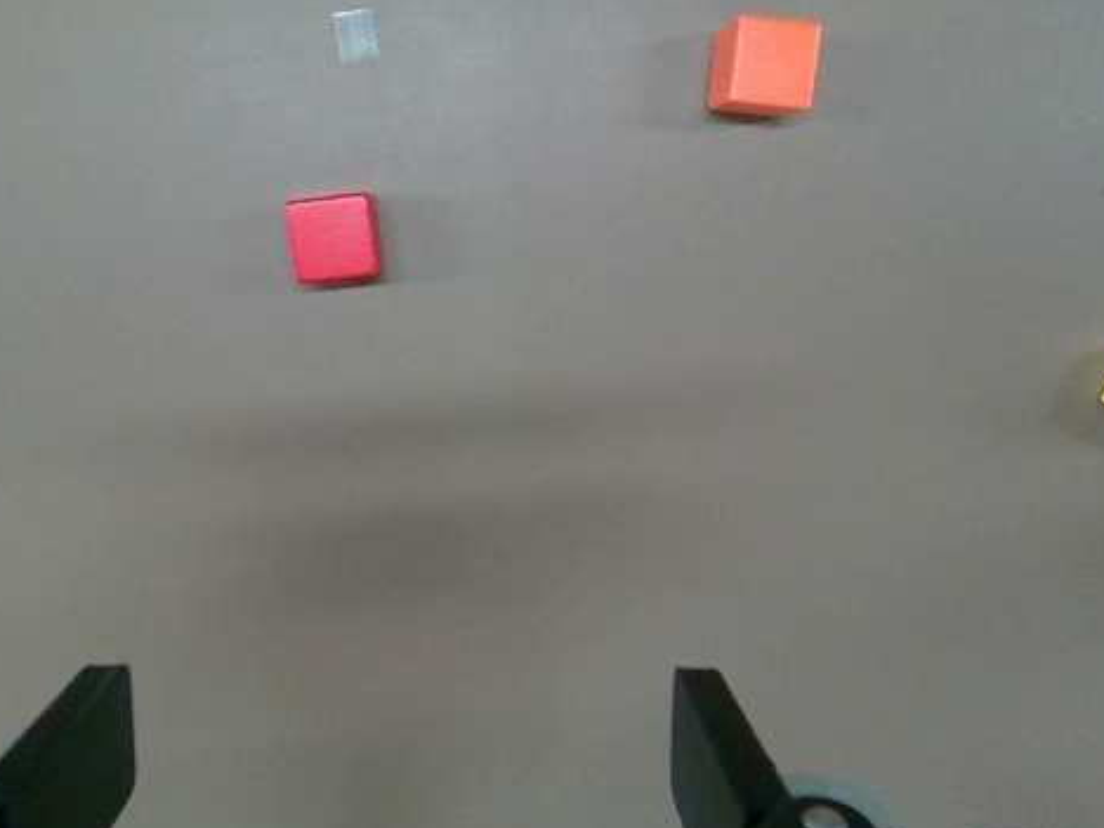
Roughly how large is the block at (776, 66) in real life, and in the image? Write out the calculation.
True size ≈ 5.9 cm
Endpoints: (713, 60), (816, 71)
Size in the image = √((816 − 713)² + (71 − 60)²) = 104 px
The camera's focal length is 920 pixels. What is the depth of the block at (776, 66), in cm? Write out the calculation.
Depth = focal length × true size ÷ size in the image = 920 × 5.9 ÷ 104 = 52.2 cm
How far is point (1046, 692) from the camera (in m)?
0.641
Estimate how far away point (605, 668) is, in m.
0.632
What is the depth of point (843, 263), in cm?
59.1
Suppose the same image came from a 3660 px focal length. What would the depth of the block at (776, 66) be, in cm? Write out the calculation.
Depth = focal length × true size ÷ size in the image = 3660 × 5.9 ÷ 104 = 207.6 cm
